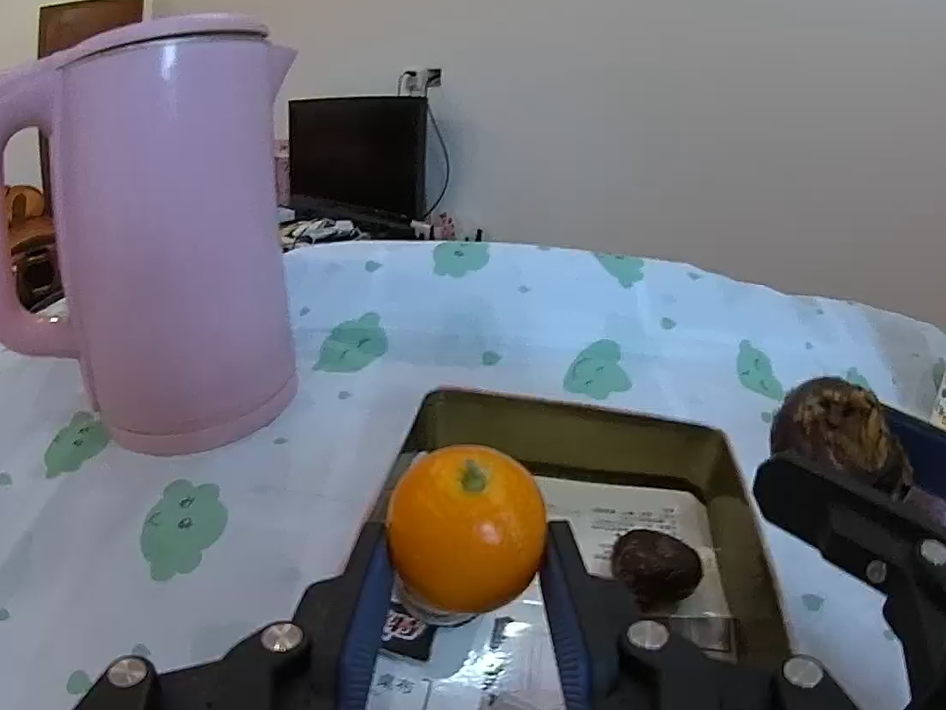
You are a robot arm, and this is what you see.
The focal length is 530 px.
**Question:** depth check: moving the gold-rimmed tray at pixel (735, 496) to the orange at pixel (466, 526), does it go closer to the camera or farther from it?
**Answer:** closer

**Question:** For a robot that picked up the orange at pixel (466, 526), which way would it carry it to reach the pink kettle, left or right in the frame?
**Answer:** left

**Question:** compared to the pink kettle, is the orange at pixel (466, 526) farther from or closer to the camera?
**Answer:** closer

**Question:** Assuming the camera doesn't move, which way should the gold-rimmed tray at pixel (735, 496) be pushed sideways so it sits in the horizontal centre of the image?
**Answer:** left

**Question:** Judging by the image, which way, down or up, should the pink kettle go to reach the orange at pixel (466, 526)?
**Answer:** down

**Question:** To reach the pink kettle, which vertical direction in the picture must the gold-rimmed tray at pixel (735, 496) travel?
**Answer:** up

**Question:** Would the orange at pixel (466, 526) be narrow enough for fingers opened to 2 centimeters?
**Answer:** nope

